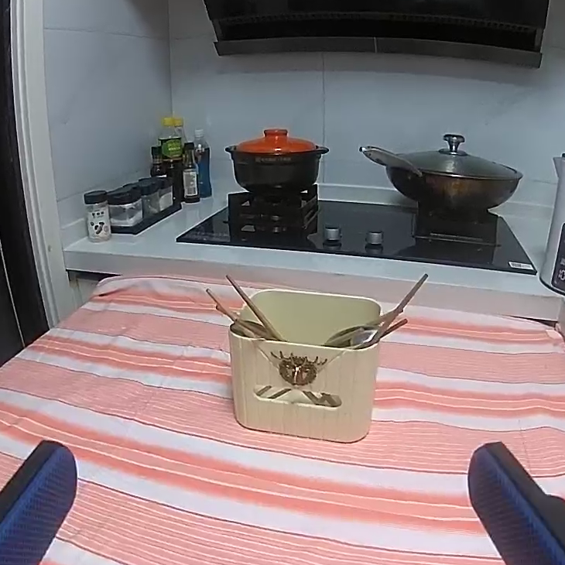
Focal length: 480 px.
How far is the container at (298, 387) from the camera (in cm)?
50.9
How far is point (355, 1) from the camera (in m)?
0.99
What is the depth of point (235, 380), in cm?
52.9
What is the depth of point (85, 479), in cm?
46.1
